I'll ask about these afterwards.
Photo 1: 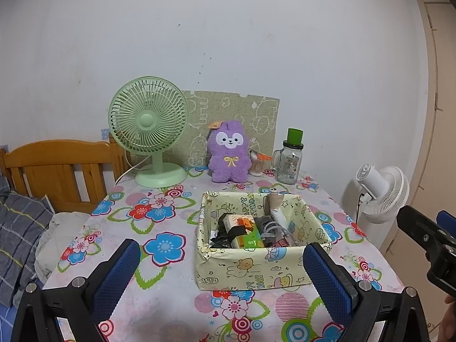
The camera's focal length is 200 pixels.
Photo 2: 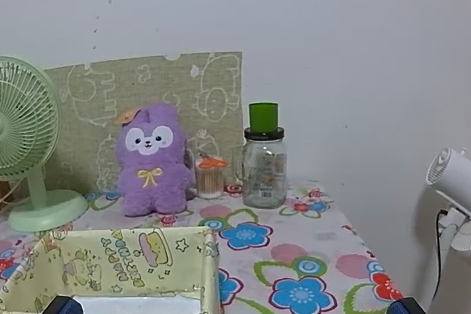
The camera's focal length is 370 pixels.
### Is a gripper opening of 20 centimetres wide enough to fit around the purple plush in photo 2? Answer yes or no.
Yes.

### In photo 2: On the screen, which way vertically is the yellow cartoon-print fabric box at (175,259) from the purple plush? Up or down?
Down.

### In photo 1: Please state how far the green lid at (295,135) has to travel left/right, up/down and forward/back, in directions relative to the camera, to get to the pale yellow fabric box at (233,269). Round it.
23 centimetres to the left, 28 centimetres down, 35 centimetres back.

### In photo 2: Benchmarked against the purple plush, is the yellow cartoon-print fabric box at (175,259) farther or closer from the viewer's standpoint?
Closer.

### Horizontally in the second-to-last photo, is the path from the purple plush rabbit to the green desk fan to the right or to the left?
Left.

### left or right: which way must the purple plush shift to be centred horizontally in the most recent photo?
Right.

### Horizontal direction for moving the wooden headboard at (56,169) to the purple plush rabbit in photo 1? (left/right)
Right.

